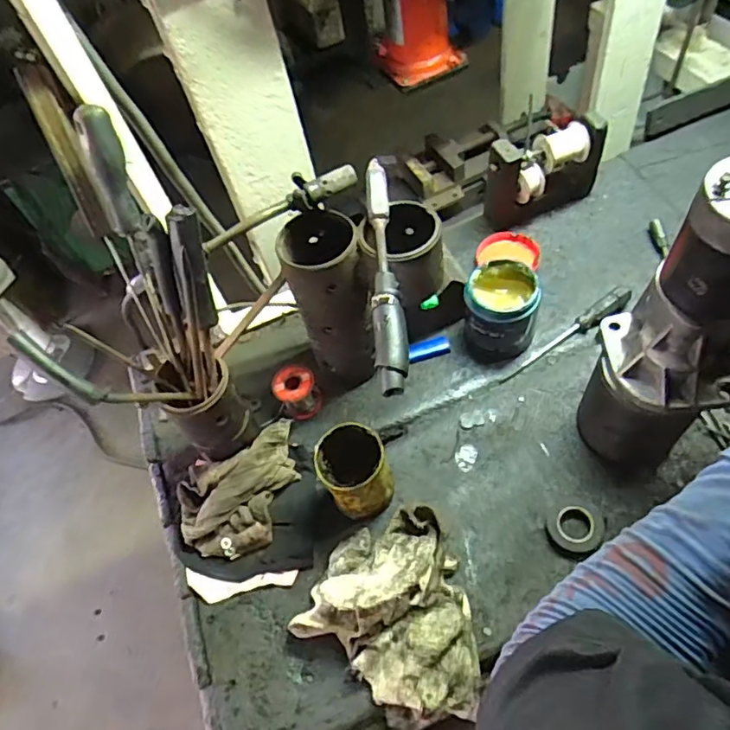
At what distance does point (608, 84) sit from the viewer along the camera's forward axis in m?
1.047

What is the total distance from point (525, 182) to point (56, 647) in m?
1.629

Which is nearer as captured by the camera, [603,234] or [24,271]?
[603,234]

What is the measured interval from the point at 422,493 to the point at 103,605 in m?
1.314

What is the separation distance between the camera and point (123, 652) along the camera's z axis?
5.005 feet

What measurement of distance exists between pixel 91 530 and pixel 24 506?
287 mm

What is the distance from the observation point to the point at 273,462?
708 mm

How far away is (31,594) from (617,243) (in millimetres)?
1752

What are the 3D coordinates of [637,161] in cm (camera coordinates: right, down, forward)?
(44.9, -33.5, 94.6)

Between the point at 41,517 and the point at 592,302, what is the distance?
1752mm

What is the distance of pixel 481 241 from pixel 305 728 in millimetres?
682

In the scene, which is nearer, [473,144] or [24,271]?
[473,144]

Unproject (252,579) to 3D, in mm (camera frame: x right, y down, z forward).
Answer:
(-130, 250, 668)

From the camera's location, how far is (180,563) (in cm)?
67.5

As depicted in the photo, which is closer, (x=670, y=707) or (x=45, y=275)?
(x=670, y=707)

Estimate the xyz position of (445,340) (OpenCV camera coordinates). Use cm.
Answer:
(11.2, -3.4, 80.4)

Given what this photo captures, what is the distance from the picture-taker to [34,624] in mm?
1586

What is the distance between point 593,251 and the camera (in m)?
0.852

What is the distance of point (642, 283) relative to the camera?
0.787m

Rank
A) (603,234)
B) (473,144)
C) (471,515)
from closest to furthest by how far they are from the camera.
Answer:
(471,515) → (603,234) → (473,144)

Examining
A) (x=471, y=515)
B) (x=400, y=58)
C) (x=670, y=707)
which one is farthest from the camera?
(x=400, y=58)

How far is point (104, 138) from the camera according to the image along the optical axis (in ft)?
1.605

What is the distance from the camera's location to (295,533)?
2.249 ft
